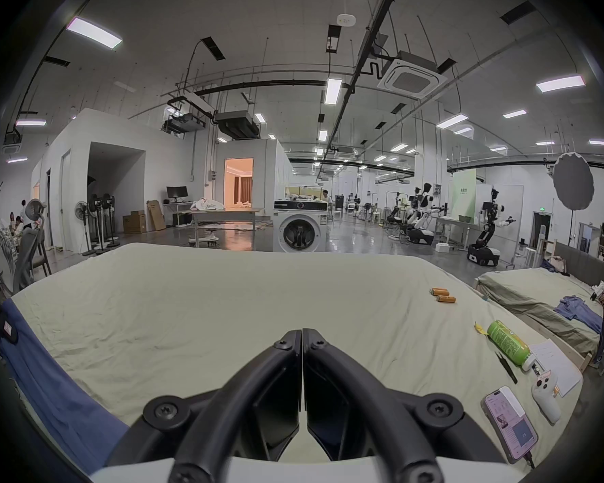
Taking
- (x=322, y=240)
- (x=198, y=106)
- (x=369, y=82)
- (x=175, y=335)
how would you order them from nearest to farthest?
1. (x=175, y=335)
2. (x=322, y=240)
3. (x=198, y=106)
4. (x=369, y=82)

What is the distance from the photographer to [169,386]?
0.22 m

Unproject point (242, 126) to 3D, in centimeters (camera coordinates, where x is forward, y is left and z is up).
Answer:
(533.6, 192.6, 368.6)

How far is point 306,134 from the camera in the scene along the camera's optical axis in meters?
8.04

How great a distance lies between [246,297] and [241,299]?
1.9cm

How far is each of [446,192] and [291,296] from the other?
7709 mm

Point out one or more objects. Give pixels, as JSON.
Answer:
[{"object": "phone", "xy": [509, 424]}, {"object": "paper sheet", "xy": [559, 367]}, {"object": "green bottle", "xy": [507, 343]}, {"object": "shirt", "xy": [49, 385]}, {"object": "white controller", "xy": [546, 400]}]

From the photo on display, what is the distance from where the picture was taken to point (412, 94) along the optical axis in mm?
2777

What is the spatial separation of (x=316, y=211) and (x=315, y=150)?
719.0 cm

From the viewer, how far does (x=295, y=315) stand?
1.586ft

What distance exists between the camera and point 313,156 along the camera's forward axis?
26.939 feet

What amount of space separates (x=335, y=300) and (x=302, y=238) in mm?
1724

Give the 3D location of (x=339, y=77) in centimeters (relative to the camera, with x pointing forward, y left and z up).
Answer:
(299.9, -73.6, 337.1)

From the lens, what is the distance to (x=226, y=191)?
720.9 cm

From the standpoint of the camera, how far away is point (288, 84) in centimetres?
365.6

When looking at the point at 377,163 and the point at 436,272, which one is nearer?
the point at 436,272

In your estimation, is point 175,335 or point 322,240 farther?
point 322,240

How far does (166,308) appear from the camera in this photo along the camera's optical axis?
0.44m
